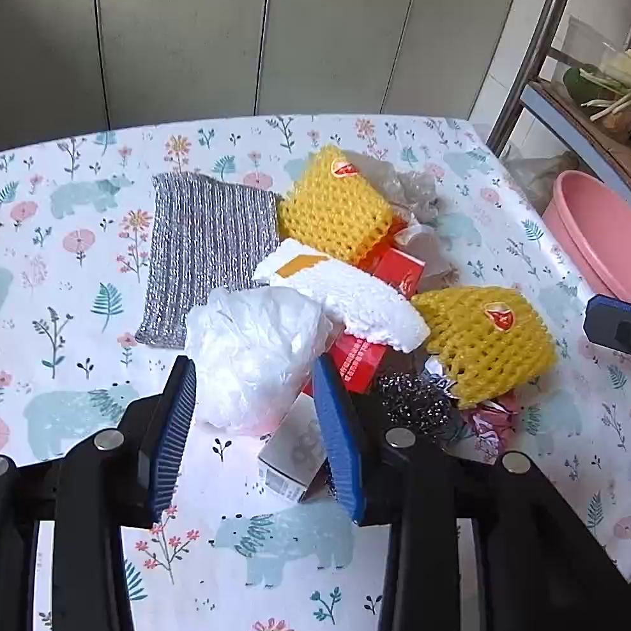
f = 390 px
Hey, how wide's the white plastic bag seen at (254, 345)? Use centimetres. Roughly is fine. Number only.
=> 6
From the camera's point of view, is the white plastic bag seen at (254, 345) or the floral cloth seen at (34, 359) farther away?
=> floral cloth
